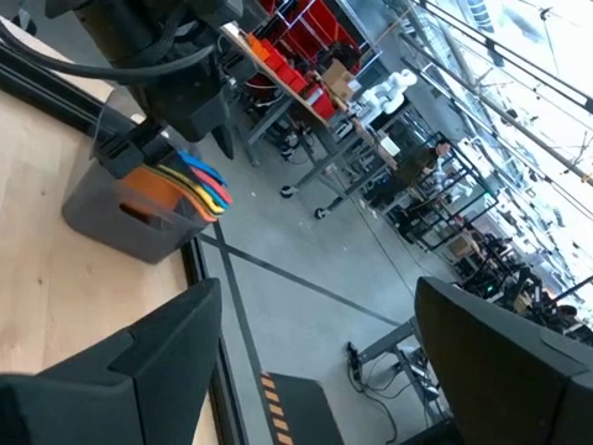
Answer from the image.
(1) What's the range from the camera to the spot at (79, 97)?
A: 52 cm
B: 165 cm
C: 93 cm
D: 293 cm
Solution: A
(2) Can you tell me whether the spot at (340, 95) or the spot at (400, 418) is closer to the camera?
A: the spot at (340, 95)
B: the spot at (400, 418)
Solution: B
(3) Please report the distance between the lens and the spot at (248, 294).
A: 1051 cm
B: 221 cm
C: 482 cm
D: 101 cm
Solution: B
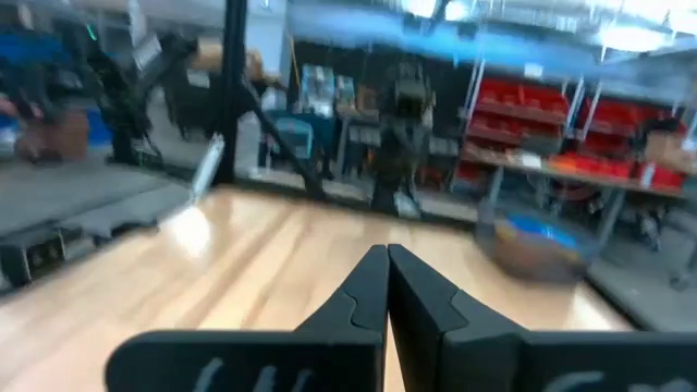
(4) What's the range from the camera to the spot at (192, 179)?
A: 172 cm
B: 82 cm
Solution: B
(5) Can you tell me whether the spot at (640, 236) or the spot at (651, 199) is closer to the camera?
A: the spot at (640, 236)
B: the spot at (651, 199)
Solution: B
(6) Please report the distance between the lens and the spot at (540, 197).
A: 737 cm
B: 197 cm
C: 381 cm
Solution: C
